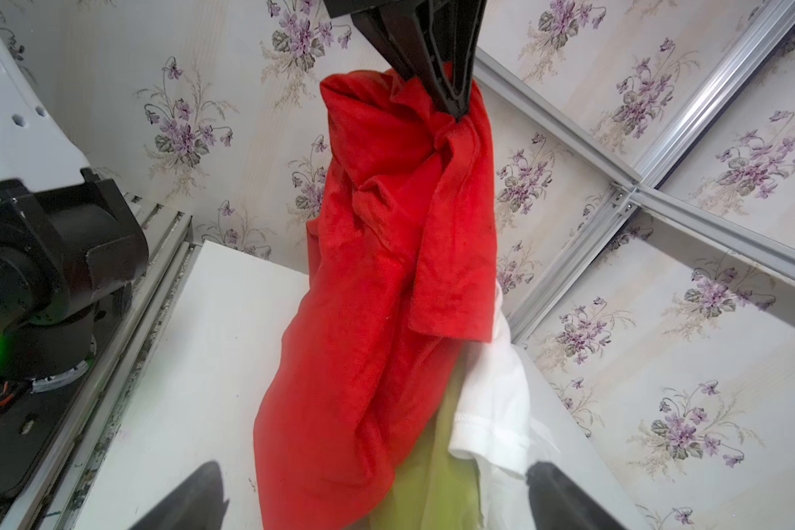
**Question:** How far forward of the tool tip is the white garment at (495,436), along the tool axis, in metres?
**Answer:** 0.071 m

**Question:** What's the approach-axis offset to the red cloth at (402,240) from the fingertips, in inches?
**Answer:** 4.9 in

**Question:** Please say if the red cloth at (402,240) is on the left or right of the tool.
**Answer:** right

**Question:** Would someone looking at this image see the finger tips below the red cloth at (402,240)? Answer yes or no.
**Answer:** yes

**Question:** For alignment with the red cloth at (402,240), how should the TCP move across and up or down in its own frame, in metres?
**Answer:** 0.020 m to the right and 0.021 m up

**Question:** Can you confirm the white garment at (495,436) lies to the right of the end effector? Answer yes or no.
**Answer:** yes

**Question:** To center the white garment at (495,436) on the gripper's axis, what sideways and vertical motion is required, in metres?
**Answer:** 0.071 m to the right and 0.068 m down

